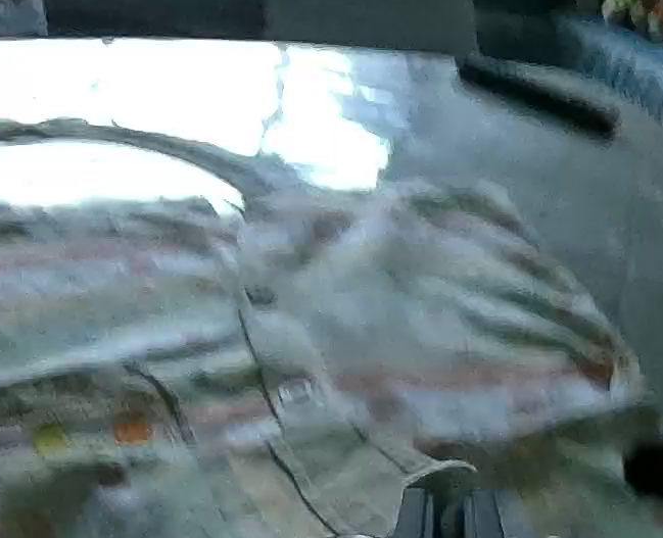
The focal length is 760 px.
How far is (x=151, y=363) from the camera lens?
28.3 cm

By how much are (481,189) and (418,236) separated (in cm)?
8.1

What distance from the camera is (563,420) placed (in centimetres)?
28.2

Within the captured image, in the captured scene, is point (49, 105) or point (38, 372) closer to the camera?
point (38, 372)

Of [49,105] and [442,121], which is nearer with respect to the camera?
[49,105]

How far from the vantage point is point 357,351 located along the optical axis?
12.14 inches

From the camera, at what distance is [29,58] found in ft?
1.87

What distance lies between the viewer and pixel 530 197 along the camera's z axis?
497 millimetres

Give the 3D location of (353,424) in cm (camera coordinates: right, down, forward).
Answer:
(0.8, 5.6, 27.0)

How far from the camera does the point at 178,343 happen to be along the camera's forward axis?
30.0 centimetres

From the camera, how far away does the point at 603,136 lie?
25.95 inches

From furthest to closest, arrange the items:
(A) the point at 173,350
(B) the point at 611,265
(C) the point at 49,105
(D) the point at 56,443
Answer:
(C) the point at 49,105
(B) the point at 611,265
(A) the point at 173,350
(D) the point at 56,443

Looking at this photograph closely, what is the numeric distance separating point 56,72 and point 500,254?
1.198 feet

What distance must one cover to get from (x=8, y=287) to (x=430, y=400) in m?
0.19

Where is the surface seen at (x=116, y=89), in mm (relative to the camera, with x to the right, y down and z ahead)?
(-161, -133, 538)

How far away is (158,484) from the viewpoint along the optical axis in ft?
0.75

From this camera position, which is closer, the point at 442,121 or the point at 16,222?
the point at 16,222

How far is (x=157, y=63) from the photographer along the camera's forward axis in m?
0.59

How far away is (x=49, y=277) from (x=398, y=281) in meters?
0.16

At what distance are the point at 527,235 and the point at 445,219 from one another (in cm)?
4.7

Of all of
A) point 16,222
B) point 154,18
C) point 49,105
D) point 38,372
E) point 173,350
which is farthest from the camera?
point 154,18

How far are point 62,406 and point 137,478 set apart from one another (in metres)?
0.04

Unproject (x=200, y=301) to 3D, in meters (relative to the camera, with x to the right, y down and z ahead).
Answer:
(-0.057, 0.014, 0.329)
